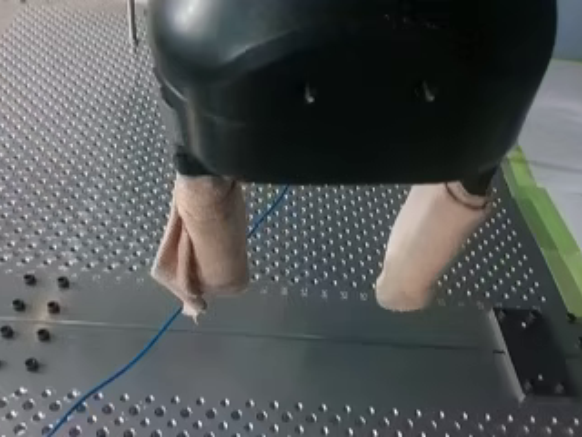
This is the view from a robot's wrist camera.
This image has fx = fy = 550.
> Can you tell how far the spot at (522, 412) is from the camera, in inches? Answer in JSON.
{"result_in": 18.6}
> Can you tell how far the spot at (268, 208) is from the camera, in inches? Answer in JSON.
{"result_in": 24.9}
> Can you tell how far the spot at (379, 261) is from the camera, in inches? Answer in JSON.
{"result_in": 23.2}
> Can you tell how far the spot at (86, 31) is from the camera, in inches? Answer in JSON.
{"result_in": 35.3}
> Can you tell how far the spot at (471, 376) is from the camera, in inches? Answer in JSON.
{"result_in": 19.5}
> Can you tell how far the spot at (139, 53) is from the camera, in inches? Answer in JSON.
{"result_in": 34.0}
